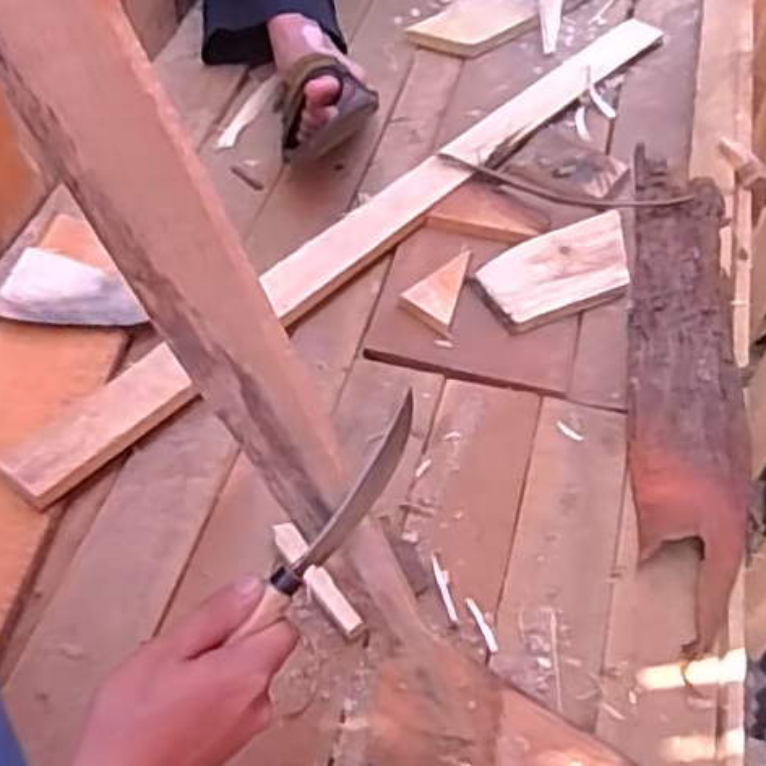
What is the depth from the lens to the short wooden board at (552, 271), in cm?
96.0
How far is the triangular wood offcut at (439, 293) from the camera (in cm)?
93.5
